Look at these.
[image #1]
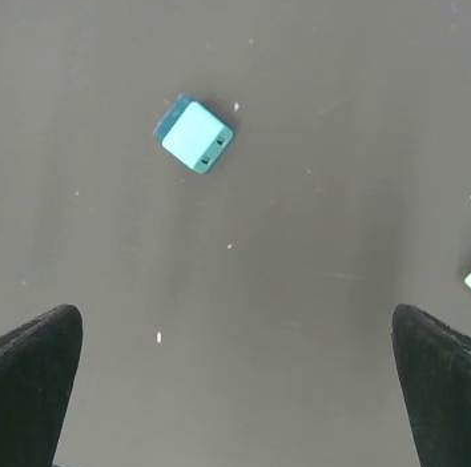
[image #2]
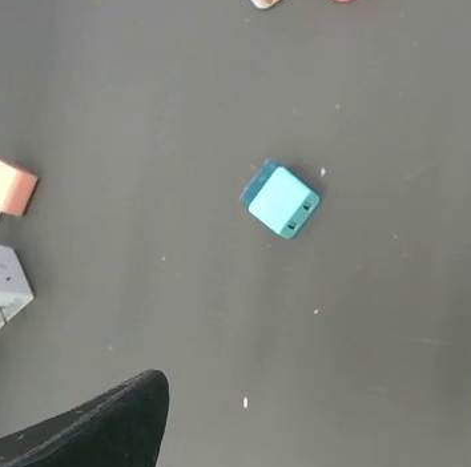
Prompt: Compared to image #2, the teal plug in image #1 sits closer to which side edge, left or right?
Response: Left

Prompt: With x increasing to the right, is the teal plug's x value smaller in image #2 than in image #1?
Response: No

